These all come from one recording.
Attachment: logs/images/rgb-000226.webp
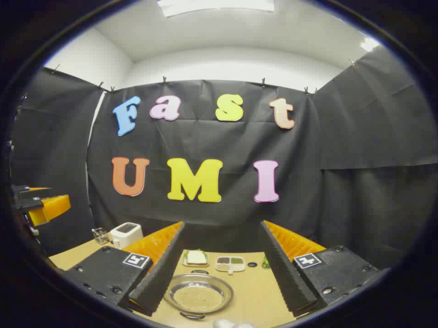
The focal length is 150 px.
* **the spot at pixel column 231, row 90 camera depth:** 103.1 cm
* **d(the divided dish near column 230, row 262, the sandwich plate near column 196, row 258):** 18.9 cm
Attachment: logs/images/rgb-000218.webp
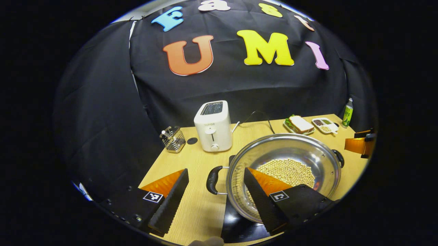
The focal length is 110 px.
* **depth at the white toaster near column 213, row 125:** 33.4 cm
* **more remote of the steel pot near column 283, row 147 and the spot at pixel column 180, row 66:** the spot at pixel column 180, row 66
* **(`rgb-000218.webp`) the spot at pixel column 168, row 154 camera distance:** 40.3 cm
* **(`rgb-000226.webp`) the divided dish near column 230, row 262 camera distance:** 63.7 cm
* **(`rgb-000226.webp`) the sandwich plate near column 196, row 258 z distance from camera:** 64.4 cm
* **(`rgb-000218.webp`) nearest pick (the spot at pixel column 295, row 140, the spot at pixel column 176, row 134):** the spot at pixel column 295, row 140
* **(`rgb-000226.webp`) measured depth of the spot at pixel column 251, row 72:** 109.1 cm
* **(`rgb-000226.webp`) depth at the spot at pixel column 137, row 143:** 94.6 cm
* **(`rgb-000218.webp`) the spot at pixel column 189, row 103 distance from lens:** 58.8 cm
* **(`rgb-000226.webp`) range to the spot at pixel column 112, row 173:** 87.7 cm
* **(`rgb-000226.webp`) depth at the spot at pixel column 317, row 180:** 91.2 cm
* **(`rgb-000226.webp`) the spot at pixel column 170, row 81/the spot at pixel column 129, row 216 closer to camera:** the spot at pixel column 129, row 216
